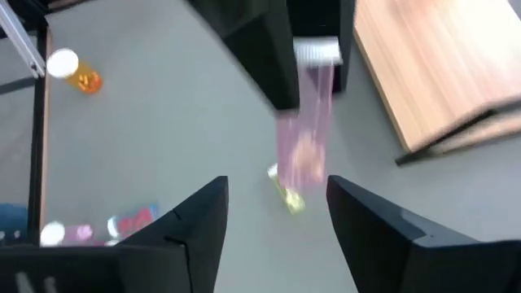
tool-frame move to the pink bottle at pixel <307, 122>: right by 0.9 cm, then up by 2.7 cm, then forward by 0.8 cm
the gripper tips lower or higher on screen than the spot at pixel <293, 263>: higher
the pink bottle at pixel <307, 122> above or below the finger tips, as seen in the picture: above
